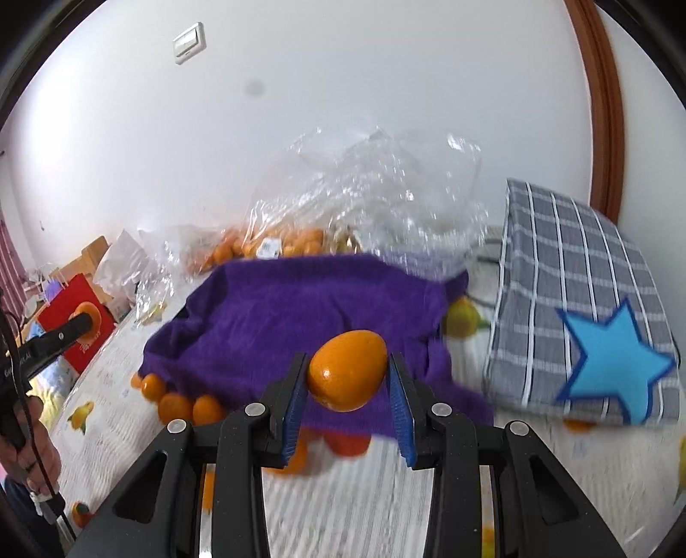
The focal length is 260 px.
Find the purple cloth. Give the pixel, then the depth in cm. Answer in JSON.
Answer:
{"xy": [279, 309], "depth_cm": 33.2}

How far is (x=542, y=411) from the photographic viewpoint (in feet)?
0.485

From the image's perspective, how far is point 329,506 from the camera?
142 mm

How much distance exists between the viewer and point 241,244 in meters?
0.490

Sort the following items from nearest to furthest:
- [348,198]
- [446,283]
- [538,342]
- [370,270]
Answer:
[538,342] → [446,283] → [370,270] → [348,198]

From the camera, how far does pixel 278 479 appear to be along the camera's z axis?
16.3 centimetres

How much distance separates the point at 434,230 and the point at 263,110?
1.296 ft

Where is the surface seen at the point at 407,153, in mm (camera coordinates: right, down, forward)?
(62, -147, 249)

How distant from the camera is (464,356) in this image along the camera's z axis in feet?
0.750

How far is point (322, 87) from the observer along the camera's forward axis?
0.363 metres

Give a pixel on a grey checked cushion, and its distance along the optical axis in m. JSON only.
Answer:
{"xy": [558, 266], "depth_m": 0.236}

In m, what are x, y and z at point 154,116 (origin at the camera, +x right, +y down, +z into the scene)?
(-0.484, -0.439, 0.415)

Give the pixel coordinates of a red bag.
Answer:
(88, 350)

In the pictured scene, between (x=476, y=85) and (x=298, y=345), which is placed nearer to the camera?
(x=298, y=345)

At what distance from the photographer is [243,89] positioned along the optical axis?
0.376 m

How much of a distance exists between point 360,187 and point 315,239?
11.4cm

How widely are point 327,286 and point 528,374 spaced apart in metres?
0.262

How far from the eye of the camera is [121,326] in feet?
1.267

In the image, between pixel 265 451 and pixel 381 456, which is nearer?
pixel 265 451

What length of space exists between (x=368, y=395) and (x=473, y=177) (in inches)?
9.81
